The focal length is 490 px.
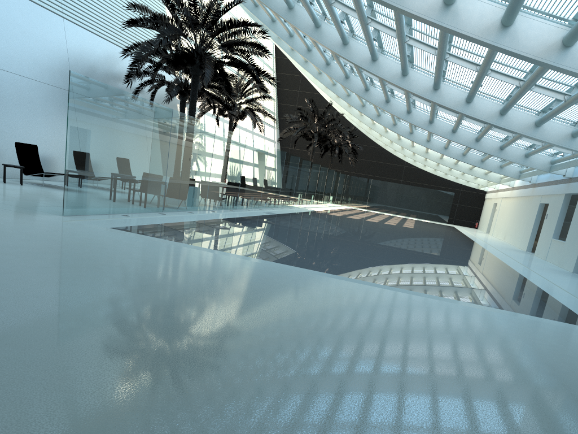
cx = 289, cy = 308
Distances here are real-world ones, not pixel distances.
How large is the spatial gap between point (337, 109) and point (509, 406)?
43.5 m

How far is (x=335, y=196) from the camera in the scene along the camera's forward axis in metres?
39.7

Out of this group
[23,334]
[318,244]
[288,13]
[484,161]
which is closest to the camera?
[23,334]

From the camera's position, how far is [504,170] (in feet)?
80.3

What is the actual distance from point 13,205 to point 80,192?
1.37 meters

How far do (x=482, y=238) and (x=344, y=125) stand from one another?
20.5 meters

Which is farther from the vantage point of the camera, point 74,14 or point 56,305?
point 74,14

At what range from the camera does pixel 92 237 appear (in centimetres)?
788

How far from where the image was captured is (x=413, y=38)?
10797mm

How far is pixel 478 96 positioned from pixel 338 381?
1246 cm

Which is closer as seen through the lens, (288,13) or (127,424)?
(127,424)

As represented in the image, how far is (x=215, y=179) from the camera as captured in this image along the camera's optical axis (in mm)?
16188

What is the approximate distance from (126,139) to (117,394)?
31.2 ft

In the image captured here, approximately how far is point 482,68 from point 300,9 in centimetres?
644

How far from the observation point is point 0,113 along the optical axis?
1520cm

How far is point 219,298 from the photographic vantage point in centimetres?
550

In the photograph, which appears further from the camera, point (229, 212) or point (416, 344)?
point (229, 212)

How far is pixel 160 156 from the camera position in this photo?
41.3 ft

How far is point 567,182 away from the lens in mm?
18898

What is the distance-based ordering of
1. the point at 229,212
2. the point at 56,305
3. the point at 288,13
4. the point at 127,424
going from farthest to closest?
the point at 229,212 → the point at 288,13 → the point at 56,305 → the point at 127,424

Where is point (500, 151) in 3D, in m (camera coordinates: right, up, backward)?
(8.13, 6.05, -18.93)

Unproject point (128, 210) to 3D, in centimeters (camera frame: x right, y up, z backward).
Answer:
(-382, 234, -1174)

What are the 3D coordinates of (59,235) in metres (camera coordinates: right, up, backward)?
(-3.54, 1.13, -7.60)
